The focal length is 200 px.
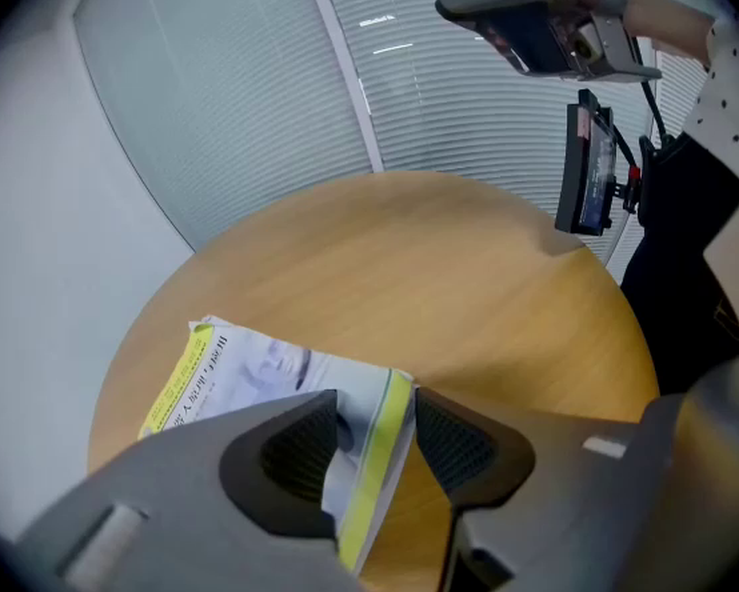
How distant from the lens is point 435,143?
0.507m

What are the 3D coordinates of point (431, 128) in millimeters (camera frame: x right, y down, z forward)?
(180, -498, 477)

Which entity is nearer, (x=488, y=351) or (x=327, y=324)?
(x=488, y=351)

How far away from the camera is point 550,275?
144 millimetres

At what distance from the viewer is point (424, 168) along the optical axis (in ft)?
1.878

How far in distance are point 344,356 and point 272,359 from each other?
58 mm

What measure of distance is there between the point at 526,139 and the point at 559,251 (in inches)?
23.56

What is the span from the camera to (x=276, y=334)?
19.3 cm

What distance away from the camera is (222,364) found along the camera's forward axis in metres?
0.162

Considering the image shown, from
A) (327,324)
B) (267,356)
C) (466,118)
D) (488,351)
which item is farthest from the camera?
(466,118)

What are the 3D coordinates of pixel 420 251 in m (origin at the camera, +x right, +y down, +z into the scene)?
(0.058, -0.050, 0.218)

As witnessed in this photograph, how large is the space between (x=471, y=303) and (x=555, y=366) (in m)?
0.078

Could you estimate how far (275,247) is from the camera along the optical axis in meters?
0.338

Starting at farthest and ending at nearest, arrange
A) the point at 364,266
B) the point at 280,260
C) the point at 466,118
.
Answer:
the point at 466,118 > the point at 280,260 > the point at 364,266

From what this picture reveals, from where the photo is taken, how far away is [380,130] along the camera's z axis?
1.646ft

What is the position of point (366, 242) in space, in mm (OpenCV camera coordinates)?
(-5, -72, 261)

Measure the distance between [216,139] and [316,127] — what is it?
0.403 m

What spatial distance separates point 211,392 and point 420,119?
2.425ft

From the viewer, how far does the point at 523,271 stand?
158 mm

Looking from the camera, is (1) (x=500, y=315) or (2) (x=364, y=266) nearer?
(1) (x=500, y=315)

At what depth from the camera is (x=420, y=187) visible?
345 millimetres

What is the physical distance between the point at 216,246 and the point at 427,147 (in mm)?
695

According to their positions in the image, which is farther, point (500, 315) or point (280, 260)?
point (280, 260)
